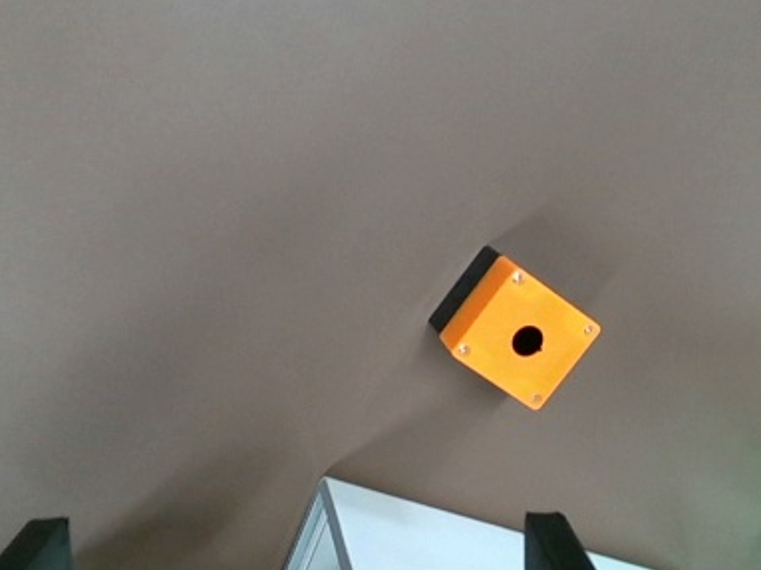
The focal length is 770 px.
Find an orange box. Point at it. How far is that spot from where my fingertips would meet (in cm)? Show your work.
Where the fingertips would meet: pixel (297, 529), depth ≈ 16.4 cm
Orange box: pixel (505, 324), depth ≈ 49.8 cm
Ahead = object depth - fingertip depth = 49.8 - 16.4 = 33.4 cm
Right of the fingertips ≈ 11.2 cm
Down from the fingertips ≈ -1.1 cm
Straight-line distance = √(ahead² + right² + down²) = √(33.4² + 11.2² + (-1.1)²) = 35.2 cm
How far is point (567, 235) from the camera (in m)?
0.556
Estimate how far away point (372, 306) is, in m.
0.545
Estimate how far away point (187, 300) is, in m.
0.523
